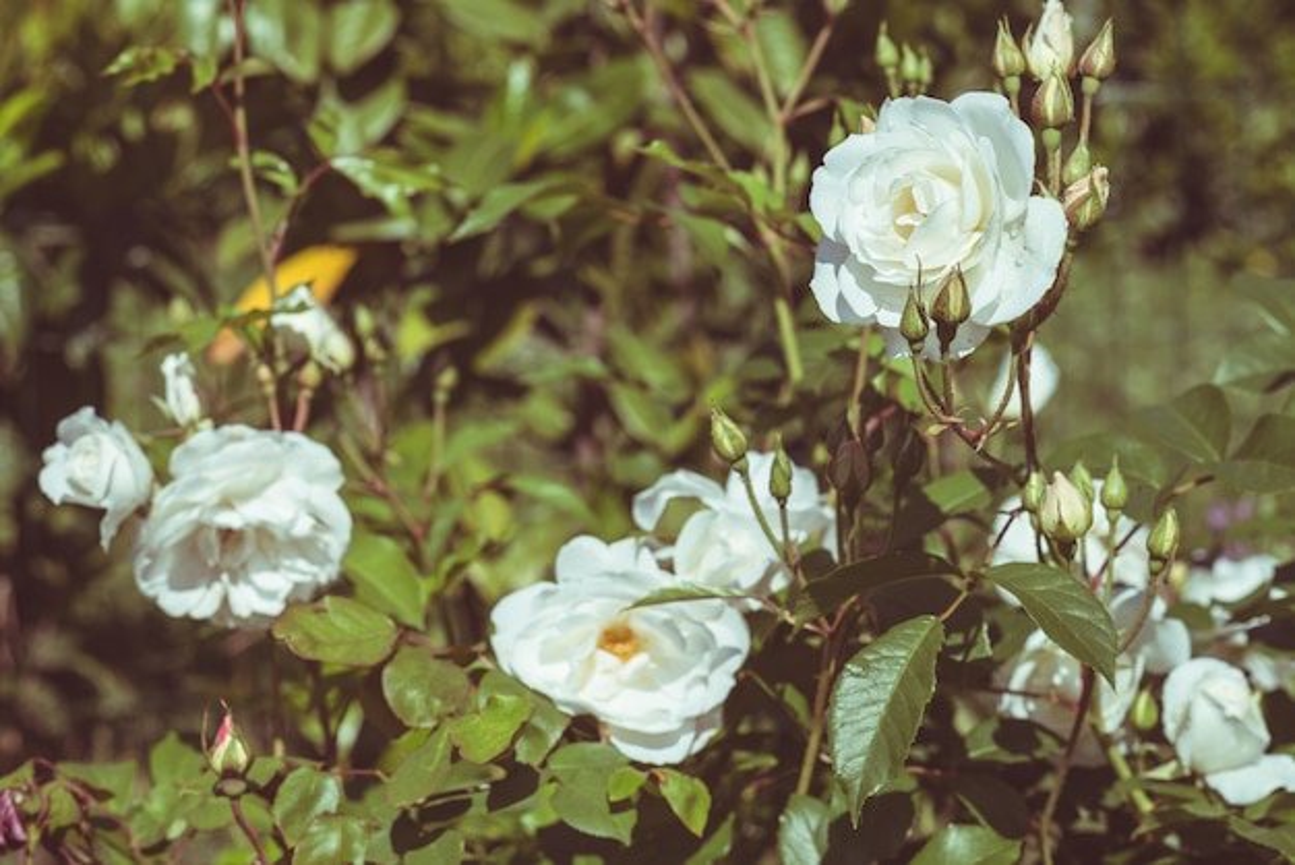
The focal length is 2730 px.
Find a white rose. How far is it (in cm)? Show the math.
Location: (623, 650)
Edge pixels: (509, 594), (723, 702)
Apparent size = √((723 − 509)² + (702 − 594)²) = 240 px
Actual size ≈ 7.4 cm
Distance from the camera = focal length × actual size / apparent size = 2730 × 7.4 / 240 = 84.2 cm
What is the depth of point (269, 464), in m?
0.88
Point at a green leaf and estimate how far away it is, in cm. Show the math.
Location: (882, 706)
Edge pixels: (851, 818), (919, 617)
Apparent size = √((919 − 851)² + (818 − 617)²) = 212 px
Actual size ≈ 5.8 cm
Distance from the camera = focal length × actual size / apparent size = 2730 × 5.8 / 212 = 74.7 cm
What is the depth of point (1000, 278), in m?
0.74
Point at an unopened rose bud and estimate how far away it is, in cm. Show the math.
Location: (230, 756)
Edge pixels: (228, 710), (230, 795)
Apparent size = √((230 − 228)² + (795 − 710)²) = 85 px
Actual size ≈ 2.5 cm
Distance from the camera = focal length × actual size / apparent size = 2730 × 2.5 / 85 = 80.3 cm
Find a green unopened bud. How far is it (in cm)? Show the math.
Location: (950, 307)
Edge pixels: (944, 346), (956, 267)
Apparent size = √((956 − 944)² + (346 − 267)²) = 80 px
Actual size ≈ 2.1 cm
Distance from the camera = focal length × actual size / apparent size = 2730 × 2.1 / 80 = 71.7 cm
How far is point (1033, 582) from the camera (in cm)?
76.0
